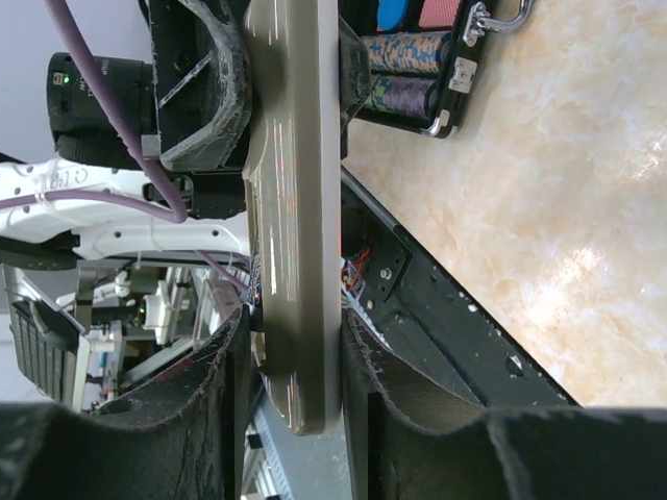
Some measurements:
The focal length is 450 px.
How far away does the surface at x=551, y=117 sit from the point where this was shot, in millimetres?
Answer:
374 millimetres
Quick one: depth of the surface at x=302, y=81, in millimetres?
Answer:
107 millimetres
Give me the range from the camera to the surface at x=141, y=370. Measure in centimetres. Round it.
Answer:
289 centimetres
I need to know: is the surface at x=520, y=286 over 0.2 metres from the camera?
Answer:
Yes
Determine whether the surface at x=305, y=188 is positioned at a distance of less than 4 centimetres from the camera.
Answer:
No
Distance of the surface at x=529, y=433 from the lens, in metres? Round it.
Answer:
0.03 metres
